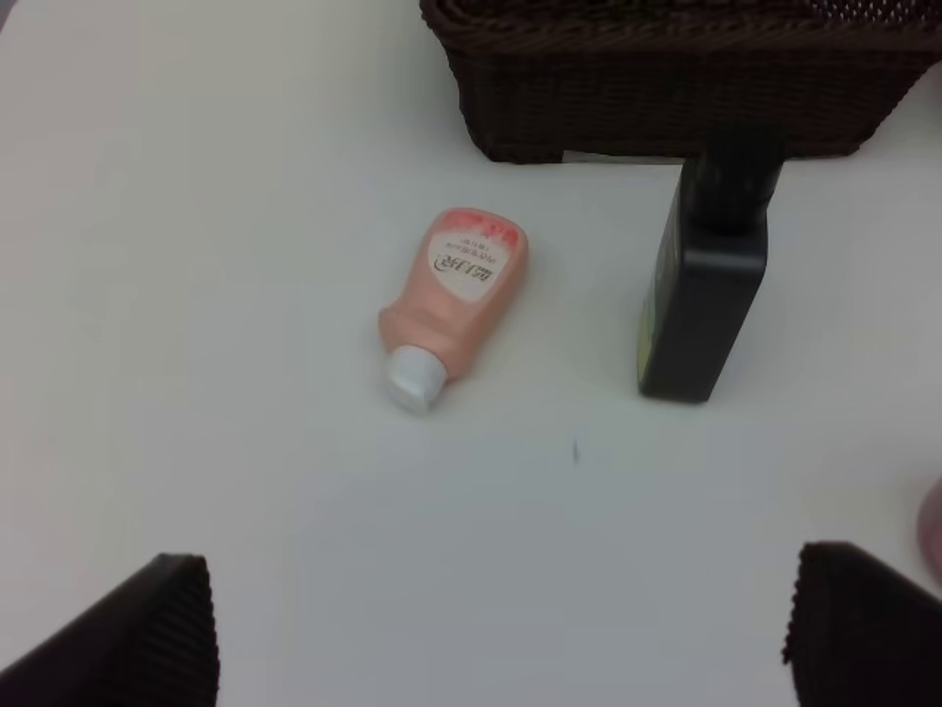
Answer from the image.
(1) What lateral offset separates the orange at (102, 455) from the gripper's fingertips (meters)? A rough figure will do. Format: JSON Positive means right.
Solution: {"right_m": null}
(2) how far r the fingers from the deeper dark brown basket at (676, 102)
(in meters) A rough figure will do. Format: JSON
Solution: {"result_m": 0.41}
